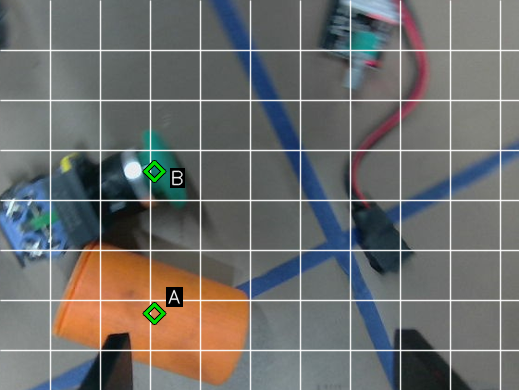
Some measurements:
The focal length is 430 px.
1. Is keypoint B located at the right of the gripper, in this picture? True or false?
False.
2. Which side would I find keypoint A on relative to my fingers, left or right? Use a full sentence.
Relative to my fingers, keypoint A is on my left.
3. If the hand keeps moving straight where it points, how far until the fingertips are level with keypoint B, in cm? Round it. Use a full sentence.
Counting only the direction the gripper points, keypoint B is ahead of the jaw tips by 4 cm.
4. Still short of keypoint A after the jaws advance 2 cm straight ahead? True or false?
True.
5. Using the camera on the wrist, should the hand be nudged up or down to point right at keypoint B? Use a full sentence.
For the jaws to point directly at keypoint B, the camera frame direction is up.
